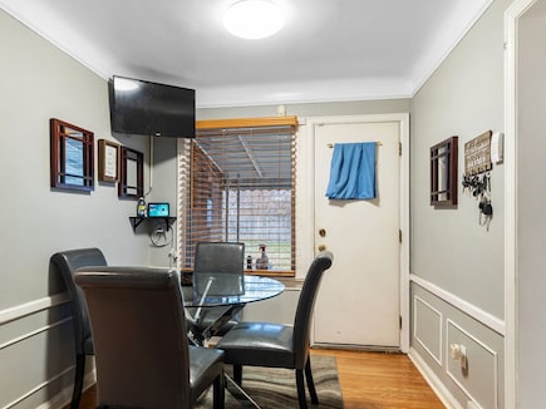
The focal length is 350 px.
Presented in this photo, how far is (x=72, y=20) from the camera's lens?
2182 millimetres

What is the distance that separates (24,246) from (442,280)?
2637 mm

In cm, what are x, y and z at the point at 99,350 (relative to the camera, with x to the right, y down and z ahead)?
(-74, 62, 144)

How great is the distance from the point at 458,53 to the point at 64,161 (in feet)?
8.49

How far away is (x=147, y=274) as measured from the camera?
4.22ft

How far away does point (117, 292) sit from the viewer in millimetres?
1319

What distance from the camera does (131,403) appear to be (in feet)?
4.72

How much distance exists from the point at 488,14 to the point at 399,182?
5.25 feet

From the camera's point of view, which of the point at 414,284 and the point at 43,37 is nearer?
the point at 43,37

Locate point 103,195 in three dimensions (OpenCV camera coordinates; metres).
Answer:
(-1.34, -0.07, 2.70)

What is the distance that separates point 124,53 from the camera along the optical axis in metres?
2.64

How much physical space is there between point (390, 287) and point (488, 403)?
146 centimetres

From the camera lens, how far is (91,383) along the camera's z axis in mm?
2444

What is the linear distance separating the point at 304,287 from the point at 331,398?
98cm

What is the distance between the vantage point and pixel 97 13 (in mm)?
2115

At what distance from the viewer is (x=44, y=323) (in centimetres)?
203

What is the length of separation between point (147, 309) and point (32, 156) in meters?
1.33

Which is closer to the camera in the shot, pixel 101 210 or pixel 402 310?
pixel 101 210

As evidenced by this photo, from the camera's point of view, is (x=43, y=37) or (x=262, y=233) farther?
(x=262, y=233)

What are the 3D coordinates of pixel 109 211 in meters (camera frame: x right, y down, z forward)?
(-1.33, 0.06, 2.78)

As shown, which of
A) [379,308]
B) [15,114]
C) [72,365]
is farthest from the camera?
[379,308]

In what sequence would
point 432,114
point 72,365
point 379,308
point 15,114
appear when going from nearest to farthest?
point 15,114, point 72,365, point 432,114, point 379,308

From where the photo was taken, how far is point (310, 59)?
112 inches
